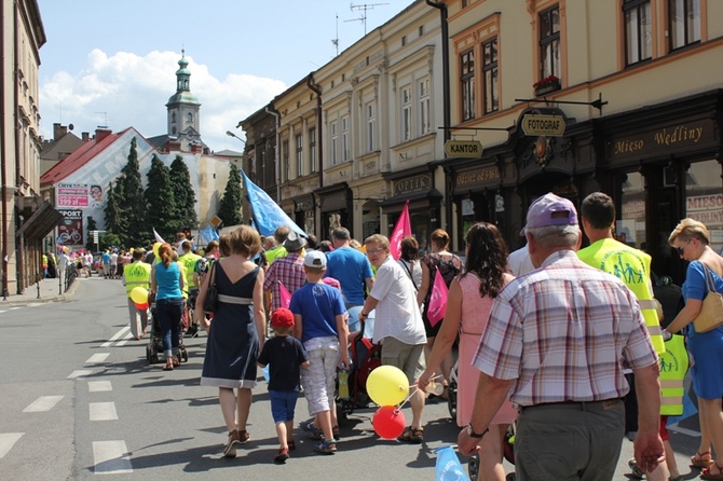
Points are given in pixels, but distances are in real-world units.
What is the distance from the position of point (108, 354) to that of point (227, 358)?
7.31m

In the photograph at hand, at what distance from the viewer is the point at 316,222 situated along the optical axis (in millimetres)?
33594

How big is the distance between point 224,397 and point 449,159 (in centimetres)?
1529

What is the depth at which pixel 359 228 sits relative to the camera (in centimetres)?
2845

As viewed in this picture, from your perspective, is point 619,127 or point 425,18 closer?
point 619,127

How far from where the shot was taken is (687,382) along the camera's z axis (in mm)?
9086

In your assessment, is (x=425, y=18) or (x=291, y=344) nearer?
(x=291, y=344)

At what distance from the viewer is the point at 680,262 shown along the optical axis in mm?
13305

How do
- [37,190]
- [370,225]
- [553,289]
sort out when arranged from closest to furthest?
1. [553,289]
2. [370,225]
3. [37,190]

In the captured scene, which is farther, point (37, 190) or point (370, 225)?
point (37, 190)

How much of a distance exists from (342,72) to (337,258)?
21.9 metres

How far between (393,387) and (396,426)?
44cm

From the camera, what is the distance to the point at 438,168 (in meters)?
22.1

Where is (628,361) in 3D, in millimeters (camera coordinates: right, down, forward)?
(1088, 495, 3227)

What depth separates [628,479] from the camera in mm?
5723

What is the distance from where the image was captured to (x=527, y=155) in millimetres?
17562

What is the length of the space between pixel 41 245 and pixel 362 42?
90.9 feet

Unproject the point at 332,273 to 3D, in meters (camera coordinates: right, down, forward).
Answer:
(-0.31, 0.36, 8.67)

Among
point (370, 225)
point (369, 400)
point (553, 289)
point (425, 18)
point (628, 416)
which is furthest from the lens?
point (370, 225)

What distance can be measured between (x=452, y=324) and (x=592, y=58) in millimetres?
11948

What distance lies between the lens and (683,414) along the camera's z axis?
572 cm

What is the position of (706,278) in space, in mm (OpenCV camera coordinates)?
(2461, 273, 5652)

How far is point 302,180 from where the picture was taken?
3522 centimetres
